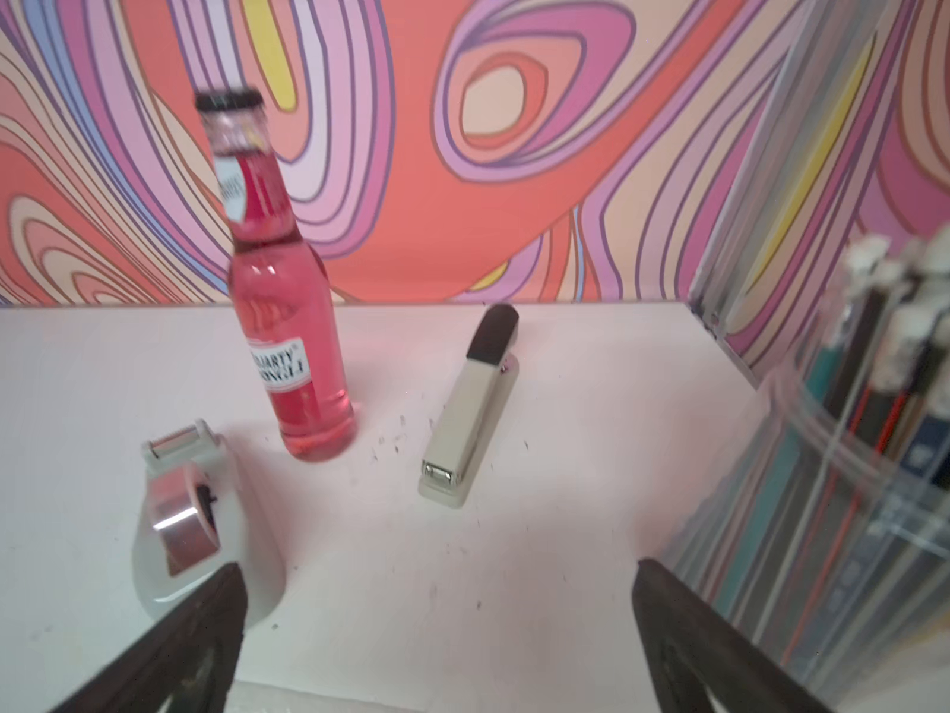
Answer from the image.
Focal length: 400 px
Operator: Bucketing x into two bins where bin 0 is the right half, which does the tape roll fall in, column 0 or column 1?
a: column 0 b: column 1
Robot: b
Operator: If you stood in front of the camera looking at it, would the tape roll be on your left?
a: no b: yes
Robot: a
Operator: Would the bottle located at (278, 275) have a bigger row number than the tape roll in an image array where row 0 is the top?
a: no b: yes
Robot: a
